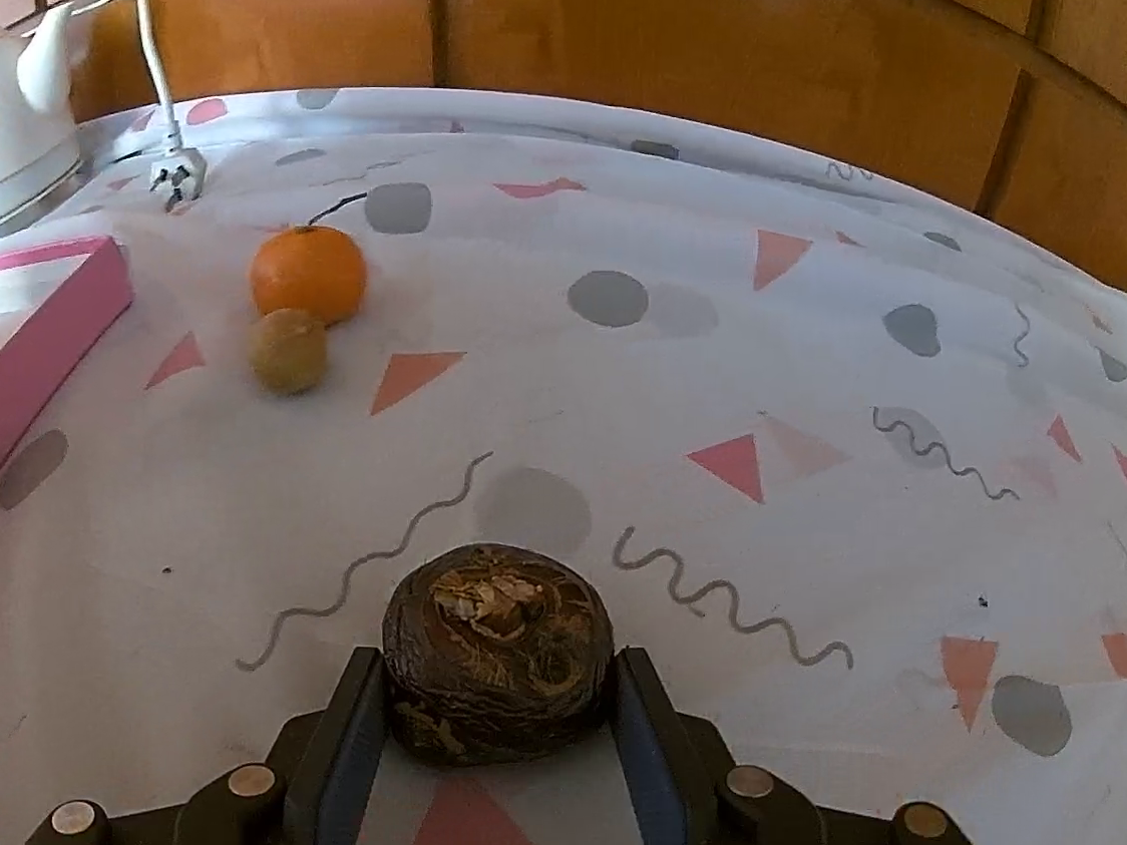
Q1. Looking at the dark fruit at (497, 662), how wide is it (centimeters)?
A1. ~4.3 centimeters

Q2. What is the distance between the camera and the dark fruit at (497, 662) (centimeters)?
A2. ~10.6 centimeters

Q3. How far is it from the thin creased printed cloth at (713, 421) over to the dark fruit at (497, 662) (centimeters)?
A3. ~11.4 centimeters

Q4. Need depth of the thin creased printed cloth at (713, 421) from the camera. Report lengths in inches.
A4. ~7.2 inches

